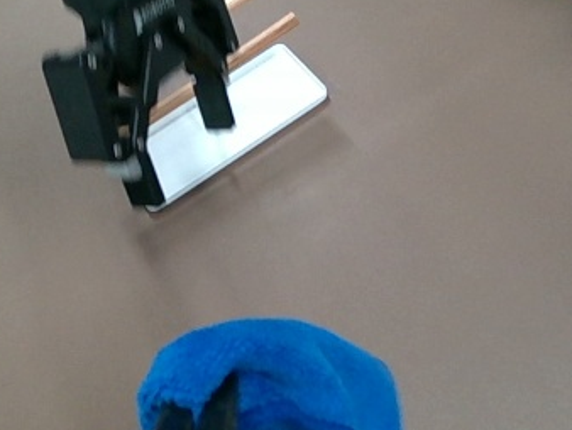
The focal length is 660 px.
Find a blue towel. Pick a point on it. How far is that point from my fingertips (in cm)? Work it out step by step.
Where the fingertips would meet: pixel (206, 412), depth ≈ 16.4 cm
Blue towel: pixel (319, 395), depth ≈ 15.4 cm
Ahead = object depth - fingertip depth = 15.4 - 16.4 = -1.0 cm
Right of the fingertips ≈ 2.7 cm
Down from the fingertips ≈ -0.7 cm
Total distance = √(ahead² + right² + down²) = √((-1.0)² + 2.7² + (-0.7)²) = 3.0 cm
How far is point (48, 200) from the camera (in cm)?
76.3
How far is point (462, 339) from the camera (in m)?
0.556
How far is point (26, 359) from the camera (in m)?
0.659
